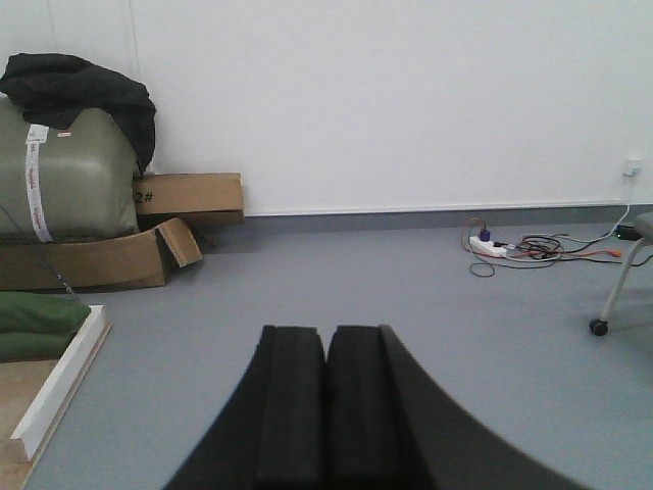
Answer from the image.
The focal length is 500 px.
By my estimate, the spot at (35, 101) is 2.03 m from the camera.
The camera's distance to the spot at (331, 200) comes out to 2.61 m.
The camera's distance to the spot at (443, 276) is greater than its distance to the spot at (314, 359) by 2.07 m.
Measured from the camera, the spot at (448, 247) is 2.47 m away.
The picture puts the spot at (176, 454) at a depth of 1.26 m.
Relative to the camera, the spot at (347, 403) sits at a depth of 0.10 m.
